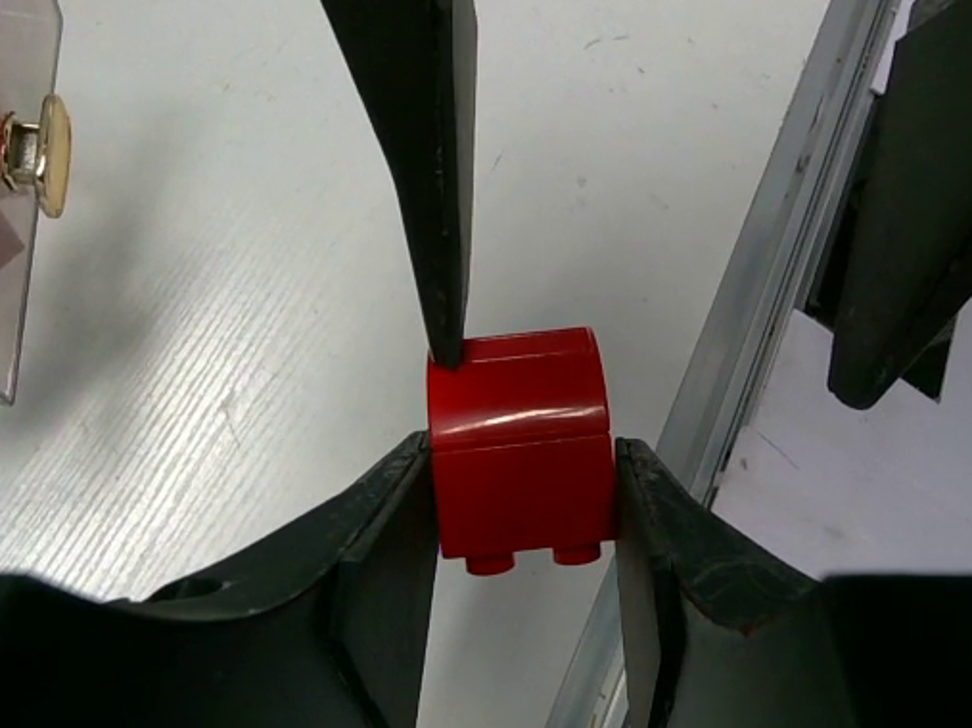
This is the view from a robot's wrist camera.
[request] How wide is the red lego seen at (520, 405), so I know how far to open the claw?
[reply] Around 0.032 metres
[request] closest to cam between the red lego seen at (520, 405) and the tabletop seen at (208, 286)?
[reply] The red lego
